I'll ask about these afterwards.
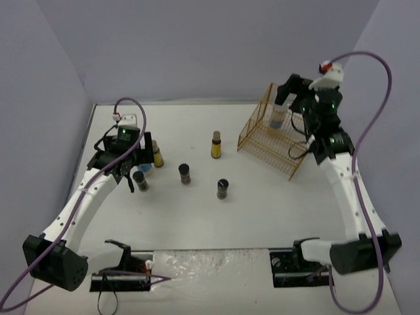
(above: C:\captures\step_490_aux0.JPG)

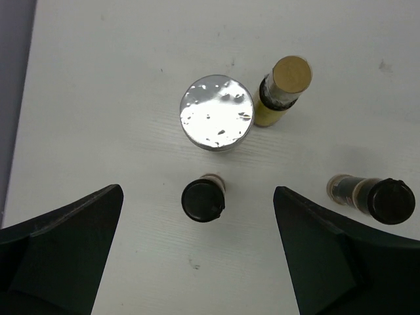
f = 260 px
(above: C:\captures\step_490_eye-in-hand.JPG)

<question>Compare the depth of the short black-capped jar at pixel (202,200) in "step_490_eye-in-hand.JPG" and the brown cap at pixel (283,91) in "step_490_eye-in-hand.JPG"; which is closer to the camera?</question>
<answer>The brown cap.</answer>
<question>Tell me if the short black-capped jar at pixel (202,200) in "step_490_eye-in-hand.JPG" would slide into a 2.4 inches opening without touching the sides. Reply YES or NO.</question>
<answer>YES.</answer>
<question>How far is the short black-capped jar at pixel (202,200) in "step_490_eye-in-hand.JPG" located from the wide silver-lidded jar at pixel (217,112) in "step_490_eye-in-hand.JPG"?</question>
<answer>3.4 inches.</answer>
